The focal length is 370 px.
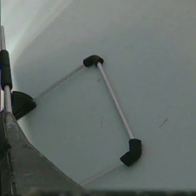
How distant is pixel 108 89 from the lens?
0.414 meters

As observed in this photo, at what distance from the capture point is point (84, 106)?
0.424 meters

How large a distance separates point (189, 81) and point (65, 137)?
137 millimetres

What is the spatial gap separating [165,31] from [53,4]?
0.814ft

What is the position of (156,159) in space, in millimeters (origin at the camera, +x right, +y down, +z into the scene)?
(45, 50, 337)

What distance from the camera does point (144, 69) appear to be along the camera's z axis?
0.403m

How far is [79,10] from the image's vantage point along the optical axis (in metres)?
0.545

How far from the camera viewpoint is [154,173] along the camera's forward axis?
33.0cm

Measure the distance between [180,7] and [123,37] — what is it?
68mm

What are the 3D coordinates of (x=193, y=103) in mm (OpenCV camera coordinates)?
(75, 4, 347)

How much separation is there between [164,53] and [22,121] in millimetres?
190

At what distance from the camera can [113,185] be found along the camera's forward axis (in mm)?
345

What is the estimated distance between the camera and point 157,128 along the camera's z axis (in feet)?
1.156

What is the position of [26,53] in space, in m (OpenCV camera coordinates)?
(-0.109, -0.068, 0.567)

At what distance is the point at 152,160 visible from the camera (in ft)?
1.108

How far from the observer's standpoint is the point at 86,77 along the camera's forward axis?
45.0 centimetres
